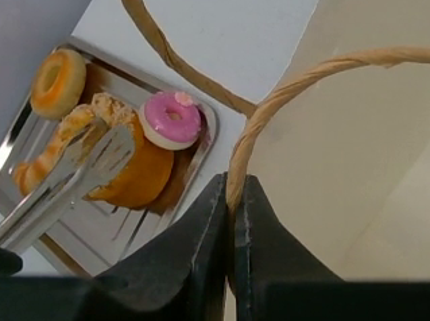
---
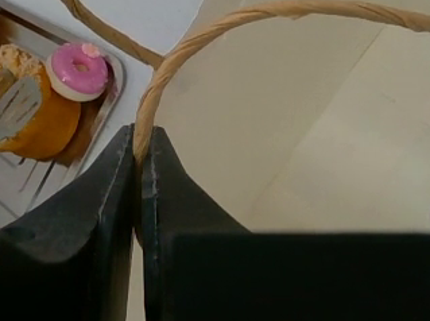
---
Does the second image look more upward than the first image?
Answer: no
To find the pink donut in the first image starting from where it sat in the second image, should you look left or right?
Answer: right
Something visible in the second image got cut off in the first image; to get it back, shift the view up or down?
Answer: down
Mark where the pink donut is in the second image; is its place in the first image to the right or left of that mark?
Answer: right
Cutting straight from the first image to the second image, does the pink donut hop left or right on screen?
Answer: left
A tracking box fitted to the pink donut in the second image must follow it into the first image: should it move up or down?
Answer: down
